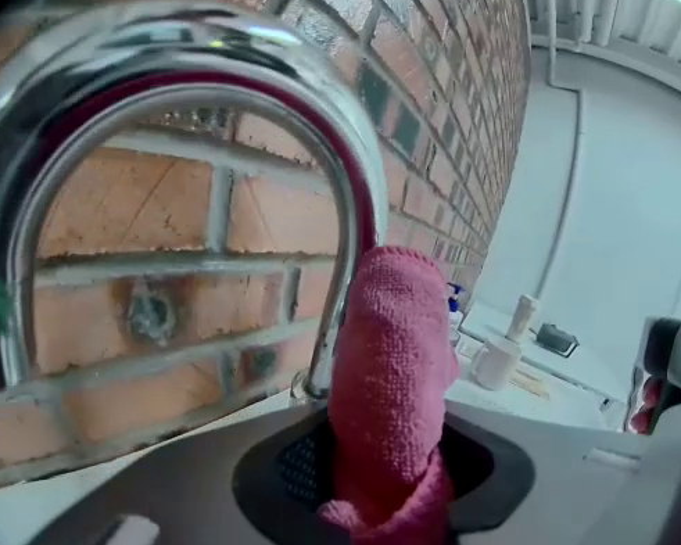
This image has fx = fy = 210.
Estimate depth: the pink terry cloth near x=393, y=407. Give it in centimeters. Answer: around 5 cm
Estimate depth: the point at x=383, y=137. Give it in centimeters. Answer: around 18 cm
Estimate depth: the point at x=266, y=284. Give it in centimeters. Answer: around 16 cm
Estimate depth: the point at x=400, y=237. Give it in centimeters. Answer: around 27 cm
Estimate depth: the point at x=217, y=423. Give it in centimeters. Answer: around 15 cm
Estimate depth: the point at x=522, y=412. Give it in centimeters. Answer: around 25 cm
